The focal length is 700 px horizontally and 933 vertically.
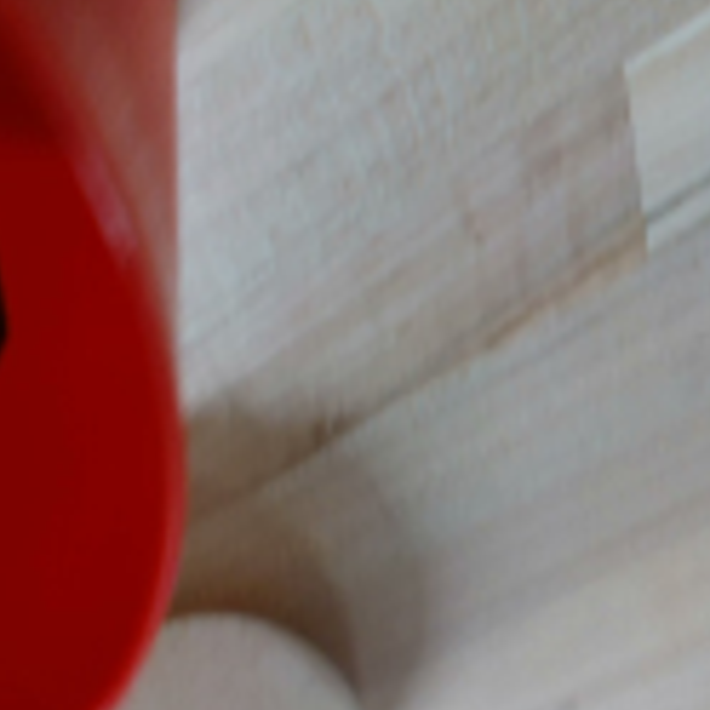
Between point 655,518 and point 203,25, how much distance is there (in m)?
0.143

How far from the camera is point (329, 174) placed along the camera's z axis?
140 mm

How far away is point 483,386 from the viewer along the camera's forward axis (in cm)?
16.4

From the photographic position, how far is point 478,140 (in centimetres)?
13.9

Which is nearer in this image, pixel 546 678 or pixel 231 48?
pixel 231 48

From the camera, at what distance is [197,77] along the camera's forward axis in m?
0.130

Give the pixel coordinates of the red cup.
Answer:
(71,363)

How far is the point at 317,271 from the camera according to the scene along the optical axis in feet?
0.486

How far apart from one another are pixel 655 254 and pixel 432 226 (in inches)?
1.93

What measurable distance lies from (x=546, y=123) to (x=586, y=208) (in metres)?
0.017

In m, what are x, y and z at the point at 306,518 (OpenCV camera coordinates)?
(-0.012, 0.031, 0.177)

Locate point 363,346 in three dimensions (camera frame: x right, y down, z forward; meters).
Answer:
(0.002, -0.001, 0.157)

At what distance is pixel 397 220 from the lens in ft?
0.475

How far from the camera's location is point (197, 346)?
154mm

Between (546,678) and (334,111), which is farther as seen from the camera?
(546,678)

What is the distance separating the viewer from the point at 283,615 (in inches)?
7.51

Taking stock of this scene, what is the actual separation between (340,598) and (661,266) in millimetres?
101
